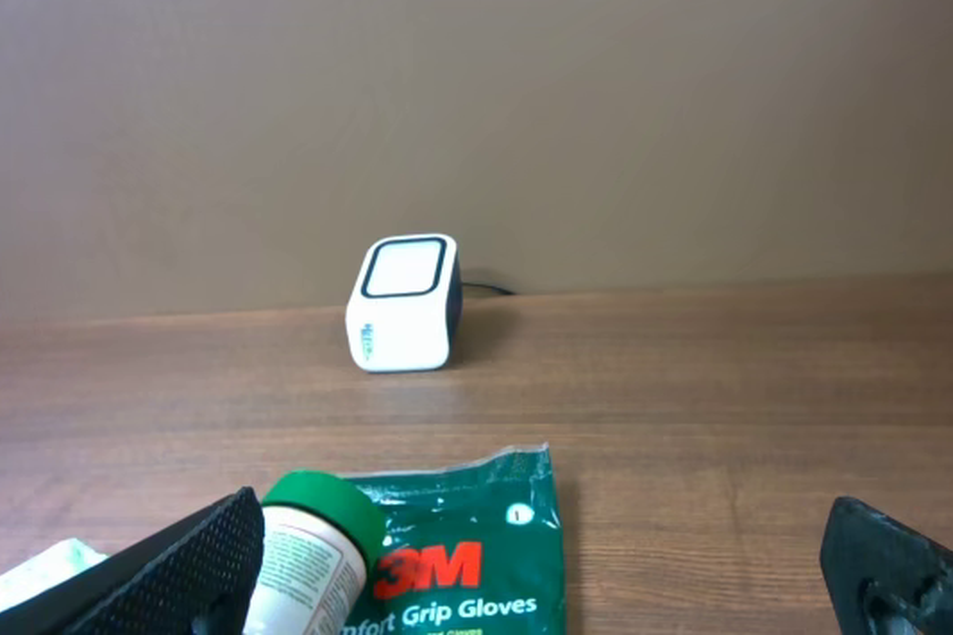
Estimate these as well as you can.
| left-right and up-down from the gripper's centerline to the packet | Left by 1.5 inches; down by 6.7 inches |
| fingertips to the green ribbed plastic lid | 8.8 inches |
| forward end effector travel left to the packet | 5.3 inches |
